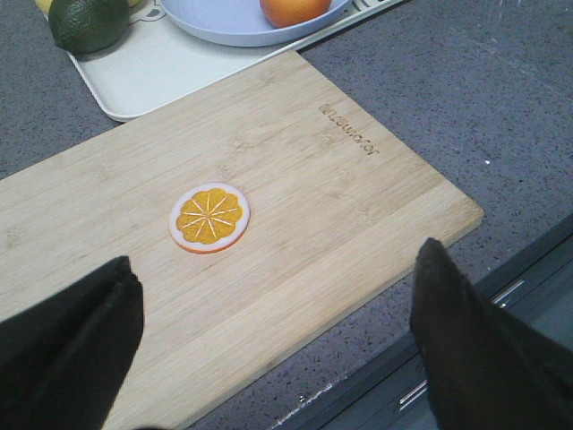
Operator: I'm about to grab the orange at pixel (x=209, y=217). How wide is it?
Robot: 0.055 meters
